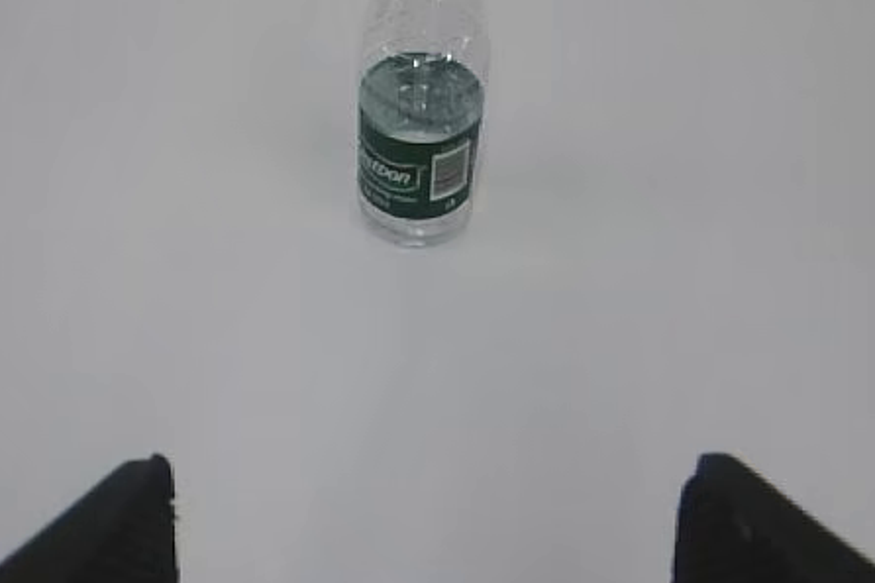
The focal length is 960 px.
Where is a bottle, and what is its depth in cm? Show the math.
Position in the image: (422, 48)
Endpoints: (362, 63), (488, 70)
Span in pixels = sqrt((488 - 362)^2 + (70 - 63)^2) = 126 px
Physical span: about 5.5 cm
Distance = focal length * physical span / span in pixels = 960 * 5.5 / 126 = 41.9 cm
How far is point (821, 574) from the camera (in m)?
0.086
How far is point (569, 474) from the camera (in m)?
0.416
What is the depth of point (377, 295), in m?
0.470
